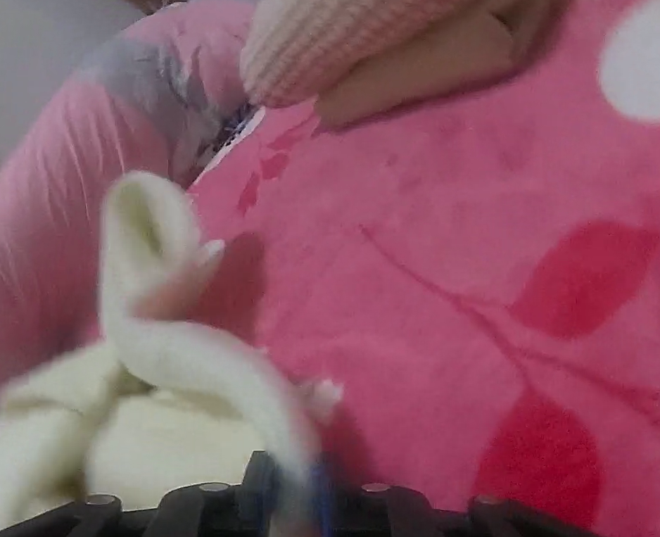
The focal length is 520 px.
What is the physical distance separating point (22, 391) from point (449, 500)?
34.7 cm

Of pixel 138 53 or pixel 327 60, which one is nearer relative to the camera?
pixel 327 60

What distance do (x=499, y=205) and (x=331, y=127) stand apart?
11.28 inches

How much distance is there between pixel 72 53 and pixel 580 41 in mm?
2505

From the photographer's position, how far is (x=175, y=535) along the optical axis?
0.071m

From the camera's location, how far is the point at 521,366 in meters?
0.145

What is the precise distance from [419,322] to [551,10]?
0.713ft

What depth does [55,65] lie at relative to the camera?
212.9 cm

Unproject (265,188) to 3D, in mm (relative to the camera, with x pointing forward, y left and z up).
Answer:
(495, 60, 77)

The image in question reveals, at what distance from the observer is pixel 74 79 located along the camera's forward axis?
74.4 centimetres

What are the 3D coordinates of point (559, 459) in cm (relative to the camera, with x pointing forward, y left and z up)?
(11.6, -5.8, -4.6)

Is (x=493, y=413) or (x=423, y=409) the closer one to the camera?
(x=493, y=413)

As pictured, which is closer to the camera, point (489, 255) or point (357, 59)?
point (489, 255)

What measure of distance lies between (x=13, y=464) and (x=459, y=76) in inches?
15.86

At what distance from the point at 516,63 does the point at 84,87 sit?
2.254 feet

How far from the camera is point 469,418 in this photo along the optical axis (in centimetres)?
14.6

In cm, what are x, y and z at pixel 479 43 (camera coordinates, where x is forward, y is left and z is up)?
(26.7, -8.4, 12.7)

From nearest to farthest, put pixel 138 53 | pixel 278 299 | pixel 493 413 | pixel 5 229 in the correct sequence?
pixel 493 413 → pixel 278 299 → pixel 5 229 → pixel 138 53

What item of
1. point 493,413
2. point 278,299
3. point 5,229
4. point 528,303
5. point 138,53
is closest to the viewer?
point 493,413

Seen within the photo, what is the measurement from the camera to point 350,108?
41.4cm

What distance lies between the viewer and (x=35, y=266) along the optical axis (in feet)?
2.222

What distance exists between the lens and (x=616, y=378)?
118 millimetres

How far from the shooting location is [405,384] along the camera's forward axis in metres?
0.181
